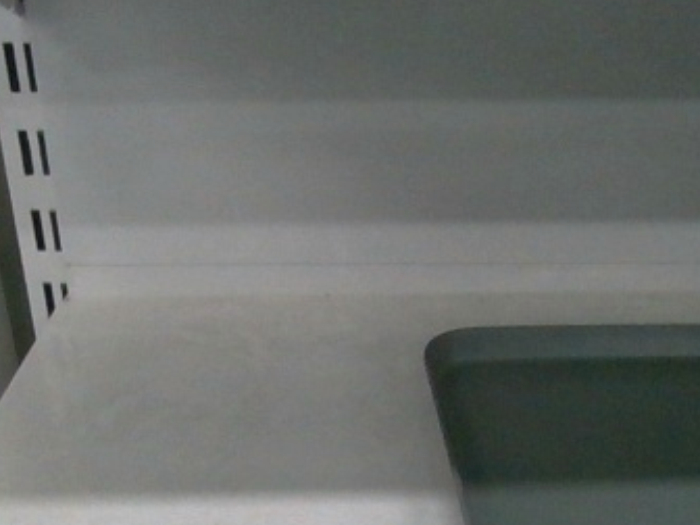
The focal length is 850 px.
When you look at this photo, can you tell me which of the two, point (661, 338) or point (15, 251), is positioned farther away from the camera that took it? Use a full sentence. When point (661, 338) and point (15, 251) are compared by camera distance, the farther is point (15, 251).
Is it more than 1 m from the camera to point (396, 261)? nope
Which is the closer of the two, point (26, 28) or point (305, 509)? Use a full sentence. Depth-wise, of point (26, 28) and point (305, 509), the nearer is point (305, 509).
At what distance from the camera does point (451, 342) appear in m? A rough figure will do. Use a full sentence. Point (451, 342) appears at a camera distance of 0.46 m.
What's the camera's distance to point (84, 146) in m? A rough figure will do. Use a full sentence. Point (84, 146) has a depth from the camera of 0.51 m.
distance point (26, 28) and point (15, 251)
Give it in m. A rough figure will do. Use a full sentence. The segment joining point (26, 28) and point (15, 251) has a length of 0.14 m.
